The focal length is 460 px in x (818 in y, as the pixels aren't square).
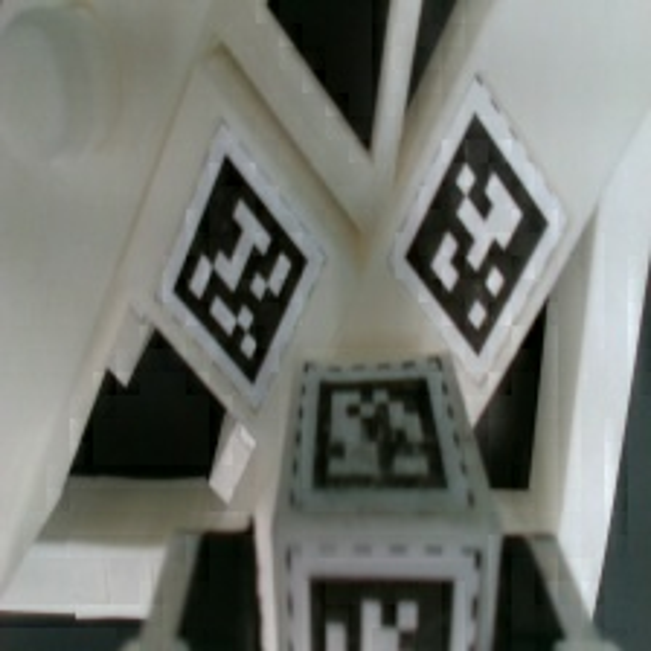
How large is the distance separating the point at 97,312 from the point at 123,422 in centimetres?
12.3

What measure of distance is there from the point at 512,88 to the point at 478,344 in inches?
1.13

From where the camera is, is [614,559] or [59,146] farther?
[614,559]

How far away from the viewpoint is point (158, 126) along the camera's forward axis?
8.8cm

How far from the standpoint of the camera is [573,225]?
9.1cm

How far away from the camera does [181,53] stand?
0.283ft

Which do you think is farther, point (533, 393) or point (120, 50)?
point (533, 393)

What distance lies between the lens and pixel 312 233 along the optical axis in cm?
9.1

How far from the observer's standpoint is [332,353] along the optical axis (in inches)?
3.79

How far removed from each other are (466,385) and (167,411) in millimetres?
149

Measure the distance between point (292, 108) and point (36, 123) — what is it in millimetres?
44

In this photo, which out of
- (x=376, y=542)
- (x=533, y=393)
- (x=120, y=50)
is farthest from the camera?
(x=533, y=393)

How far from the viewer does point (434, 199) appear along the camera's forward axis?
0.295ft

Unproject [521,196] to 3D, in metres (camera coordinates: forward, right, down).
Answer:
(0.090, 0.037, -0.014)

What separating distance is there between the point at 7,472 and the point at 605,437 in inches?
7.48

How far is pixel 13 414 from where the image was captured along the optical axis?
3.89 inches

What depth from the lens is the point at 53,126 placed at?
2.99 inches

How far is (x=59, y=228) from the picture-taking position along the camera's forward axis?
0.092 metres

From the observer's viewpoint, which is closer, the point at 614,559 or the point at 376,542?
the point at 376,542

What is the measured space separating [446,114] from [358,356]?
3.2 cm

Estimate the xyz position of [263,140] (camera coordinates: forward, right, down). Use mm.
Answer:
(89, -13, -20)

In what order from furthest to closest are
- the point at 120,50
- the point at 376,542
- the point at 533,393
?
the point at 533,393
the point at 120,50
the point at 376,542

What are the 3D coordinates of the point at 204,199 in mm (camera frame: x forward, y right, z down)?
(90, -25, -13)
